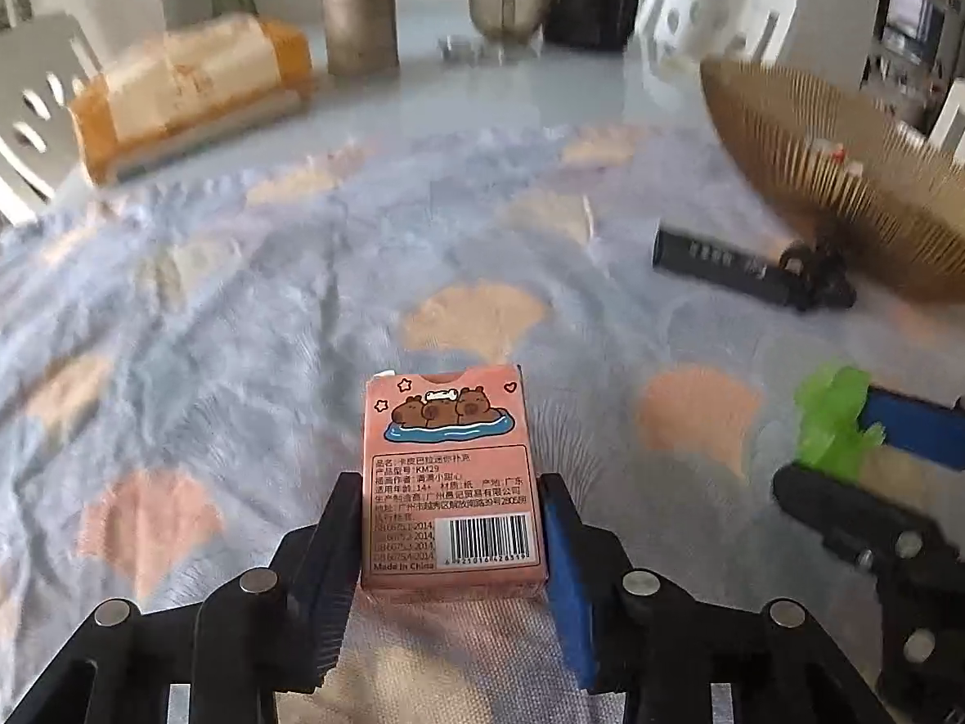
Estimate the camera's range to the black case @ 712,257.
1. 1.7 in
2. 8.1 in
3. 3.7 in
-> 2. 8.1 in
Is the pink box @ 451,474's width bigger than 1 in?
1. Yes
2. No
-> 1. Yes
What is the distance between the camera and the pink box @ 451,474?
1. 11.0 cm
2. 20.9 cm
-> 1. 11.0 cm
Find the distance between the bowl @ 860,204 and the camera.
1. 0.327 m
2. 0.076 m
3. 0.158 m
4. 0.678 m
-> 3. 0.158 m
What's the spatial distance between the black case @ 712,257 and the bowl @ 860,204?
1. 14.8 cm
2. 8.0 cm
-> 2. 8.0 cm
